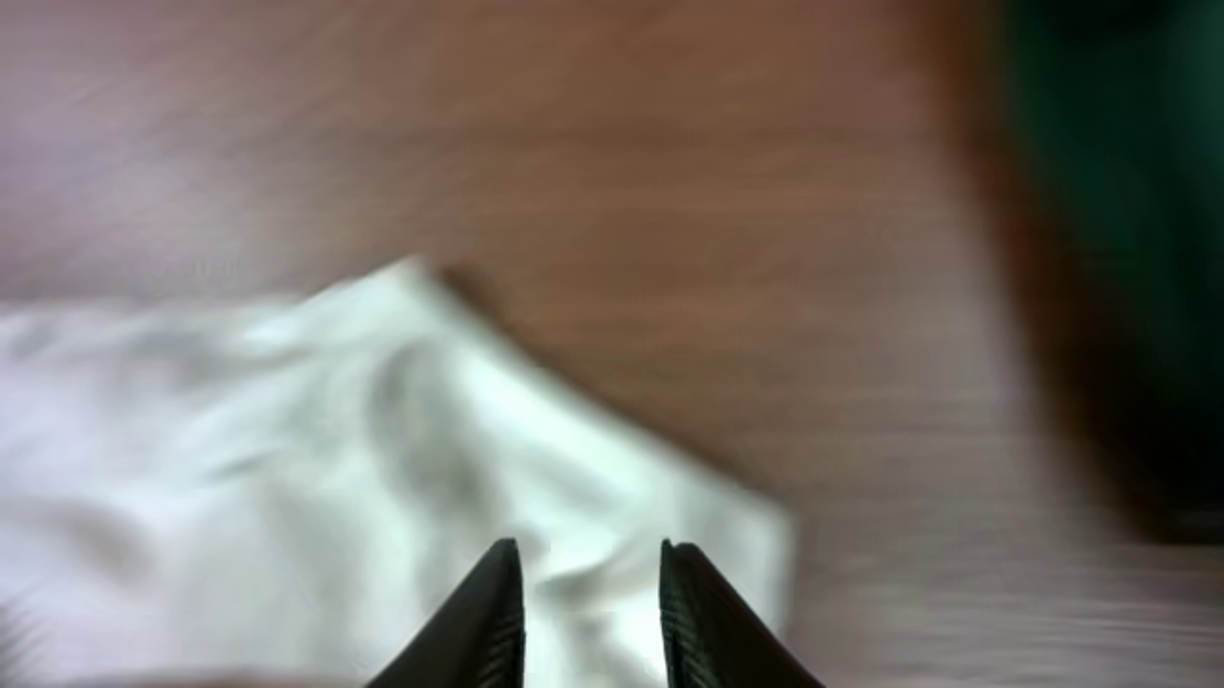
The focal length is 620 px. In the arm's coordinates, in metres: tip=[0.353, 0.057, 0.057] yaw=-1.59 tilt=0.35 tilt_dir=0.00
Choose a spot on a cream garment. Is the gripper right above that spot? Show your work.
Cream garment: at (278, 457)
Spot straight below the gripper: (609, 456)
Error right in the image ≈ -0.088 m
Error up in the image ≈ -0.002 m
Image right, in the arm's axes = (cos(yaw), sin(yaw)) = (cos(-1.59), sin(-1.59)) = (-0.019, -1.000)
Image up, in the arm's axes = (-sin(yaw), cos(yaw)) = (1.000, -0.019)
Move = error right × image right + error up × image up = -0.088 × (-0.019, -1.000) + (-0.002) × (1.000, -0.019) = (0.000, 0.088) m
Goal = tip + move = (0.353, 0.057) + (0.000, 0.088) = (0.353, 0.145) m
Length of the move = √(0.000² + 0.088²) = 0.088 m
Lined up (within 0.02 m)? 0.088 ≥ 0.02, so no
